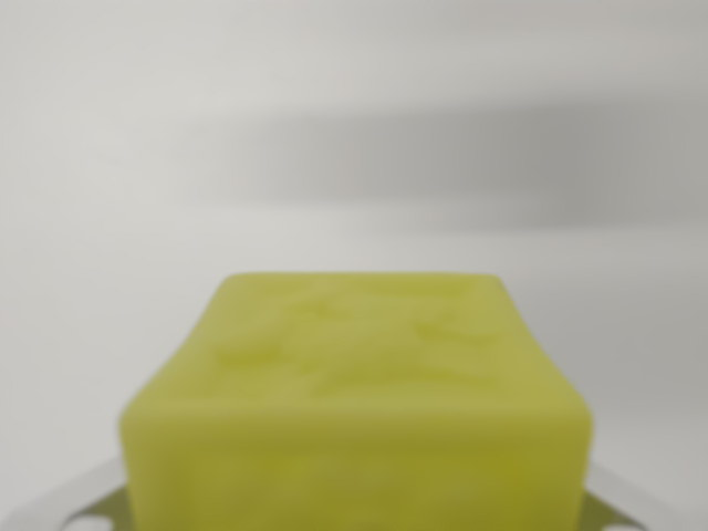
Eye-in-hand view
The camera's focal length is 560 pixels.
is the spot at pixel (29, 420) further away than 0.79 meters from cam
Reply YES or NO.
NO
Let me know the depth of the spot at pixel (6, 211). Reply in plain English.
The depth is 0.309 meters.
How far from the camera would you say the spot at pixel (626, 222) is? Reply in plain English.
It's about 0.308 meters away.
Quick one: depth of the spot at pixel (300, 24)? Reply in plain English.
It's 0.281 meters away.
How far from the camera would you say the spot at pixel (85, 210) is? Reply in plain English.
Somewhere near 0.309 meters.
how far away is the spot at pixel (607, 178) from the camera in this shot
Reply in plain English.
0.301 meters or so.
